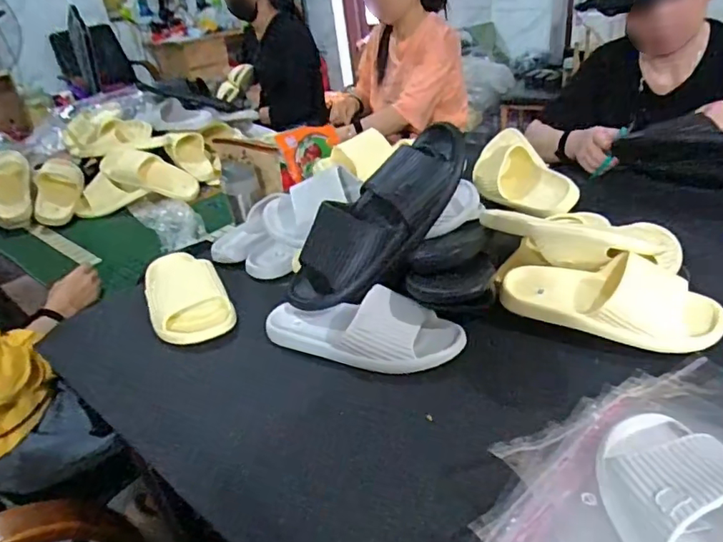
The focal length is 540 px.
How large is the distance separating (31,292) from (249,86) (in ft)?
4.262

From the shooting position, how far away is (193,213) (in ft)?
4.492

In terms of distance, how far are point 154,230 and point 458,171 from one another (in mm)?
829

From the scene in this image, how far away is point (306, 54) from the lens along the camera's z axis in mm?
2250

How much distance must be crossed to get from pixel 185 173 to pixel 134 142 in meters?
0.175

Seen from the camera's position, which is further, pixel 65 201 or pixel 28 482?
pixel 65 201

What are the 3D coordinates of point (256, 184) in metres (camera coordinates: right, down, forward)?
(-0.205, -0.172, 1.084)

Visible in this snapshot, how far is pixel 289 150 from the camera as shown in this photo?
1181 mm

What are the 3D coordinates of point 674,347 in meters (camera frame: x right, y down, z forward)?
(0.352, 0.086, 0.584)

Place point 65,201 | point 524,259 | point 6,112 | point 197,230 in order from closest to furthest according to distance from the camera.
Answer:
point 524,259, point 197,230, point 65,201, point 6,112

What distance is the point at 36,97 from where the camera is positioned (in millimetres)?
2344

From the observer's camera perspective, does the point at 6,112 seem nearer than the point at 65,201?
No

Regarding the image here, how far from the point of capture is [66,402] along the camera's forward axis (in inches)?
38.82

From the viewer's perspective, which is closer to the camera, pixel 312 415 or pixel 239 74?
pixel 312 415

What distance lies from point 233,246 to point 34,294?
609mm

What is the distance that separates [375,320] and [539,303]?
20.5 cm

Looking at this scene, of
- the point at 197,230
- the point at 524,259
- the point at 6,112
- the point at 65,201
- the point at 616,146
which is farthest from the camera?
the point at 6,112

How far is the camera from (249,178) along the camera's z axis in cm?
107.1

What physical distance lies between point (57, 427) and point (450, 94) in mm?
1326

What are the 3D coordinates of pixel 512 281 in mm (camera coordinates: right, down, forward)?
(199, 14, 696)

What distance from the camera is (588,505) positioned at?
0.446 m

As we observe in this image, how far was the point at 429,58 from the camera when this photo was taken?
1522mm

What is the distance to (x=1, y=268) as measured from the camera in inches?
47.38
